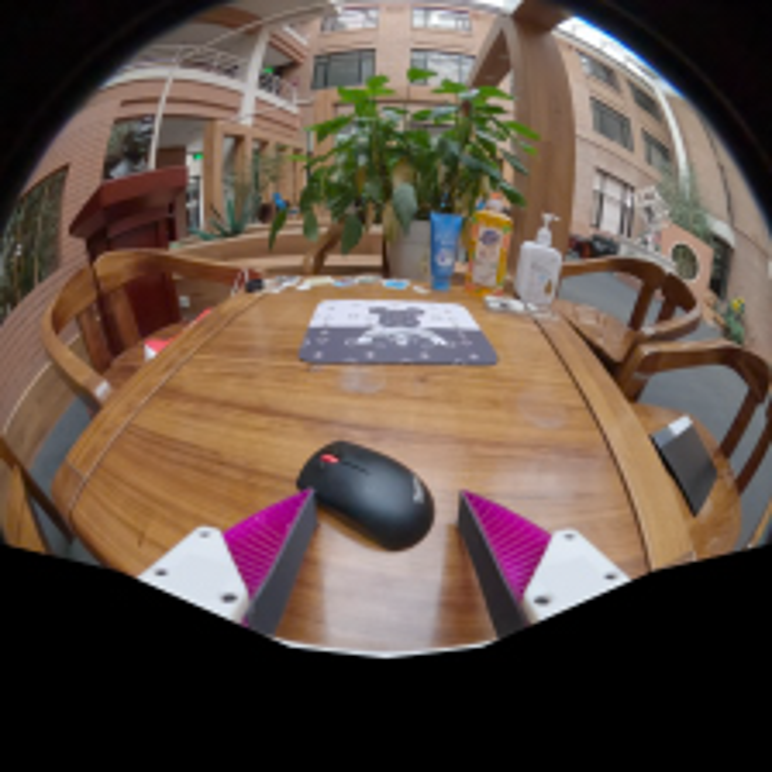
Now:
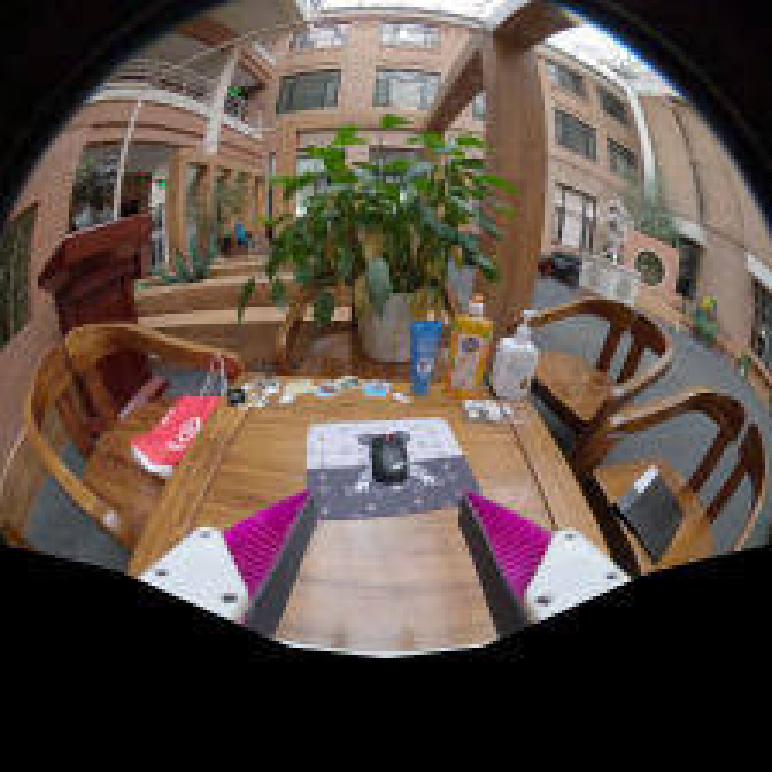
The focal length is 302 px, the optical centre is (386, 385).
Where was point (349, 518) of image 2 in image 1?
[344, 361]
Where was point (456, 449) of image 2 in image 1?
[473, 325]
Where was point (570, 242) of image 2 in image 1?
[609, 229]
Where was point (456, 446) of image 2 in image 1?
[473, 323]
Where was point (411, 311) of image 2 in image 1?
hidden
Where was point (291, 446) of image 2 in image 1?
[298, 313]
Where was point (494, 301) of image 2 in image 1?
hidden
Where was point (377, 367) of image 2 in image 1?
hidden
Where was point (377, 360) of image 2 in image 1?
hidden
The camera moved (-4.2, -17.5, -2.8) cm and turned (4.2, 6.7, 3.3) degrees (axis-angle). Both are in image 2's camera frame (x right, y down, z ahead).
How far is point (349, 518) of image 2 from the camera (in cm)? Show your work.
Match in image 1: (344, 361)
Lens distortion: too large to triangulate
Depth ≈ 37.2 cm
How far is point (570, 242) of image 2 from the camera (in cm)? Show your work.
Match in image 1: (609, 229)
Lens distortion: too large to triangulate
Depth ≈ 633.7 cm
